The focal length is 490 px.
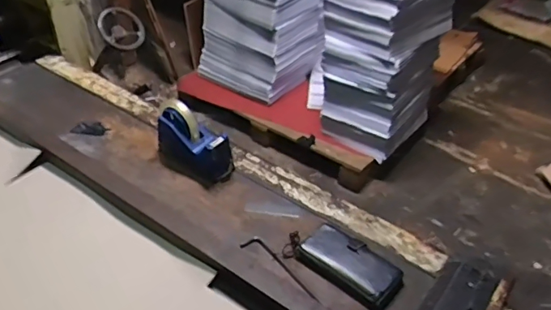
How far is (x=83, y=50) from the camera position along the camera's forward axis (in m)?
1.359

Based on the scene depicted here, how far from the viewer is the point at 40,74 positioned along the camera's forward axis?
4.060 feet

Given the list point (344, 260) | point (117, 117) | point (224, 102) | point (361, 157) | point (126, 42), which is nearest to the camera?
point (344, 260)

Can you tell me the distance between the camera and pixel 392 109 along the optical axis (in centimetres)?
199.4

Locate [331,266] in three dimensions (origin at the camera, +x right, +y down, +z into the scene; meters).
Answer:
(0.086, 0.173, 0.758)

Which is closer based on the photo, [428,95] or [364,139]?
[364,139]

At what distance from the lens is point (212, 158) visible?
35.73 inches

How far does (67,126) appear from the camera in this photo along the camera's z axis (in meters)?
1.057

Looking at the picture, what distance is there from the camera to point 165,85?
282.9 cm

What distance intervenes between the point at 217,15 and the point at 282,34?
14.23 inches

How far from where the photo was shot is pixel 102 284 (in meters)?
0.748

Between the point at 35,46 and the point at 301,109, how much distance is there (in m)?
1.421

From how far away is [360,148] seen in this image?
2.171 m

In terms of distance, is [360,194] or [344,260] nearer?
[344,260]

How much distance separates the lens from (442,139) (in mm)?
2571

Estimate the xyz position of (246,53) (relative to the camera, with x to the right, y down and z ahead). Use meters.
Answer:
(-0.139, -0.493, 2.362)

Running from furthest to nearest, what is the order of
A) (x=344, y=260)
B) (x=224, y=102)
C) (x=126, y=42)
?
(x=224, y=102) > (x=126, y=42) > (x=344, y=260)

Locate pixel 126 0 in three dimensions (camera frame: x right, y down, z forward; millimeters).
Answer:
(-765, -795, 2510)

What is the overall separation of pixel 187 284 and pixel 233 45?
5.960 feet

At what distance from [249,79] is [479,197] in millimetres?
1203

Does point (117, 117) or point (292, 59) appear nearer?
point (117, 117)

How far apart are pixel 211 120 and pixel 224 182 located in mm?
1585

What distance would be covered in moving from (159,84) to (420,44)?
151.3 centimetres
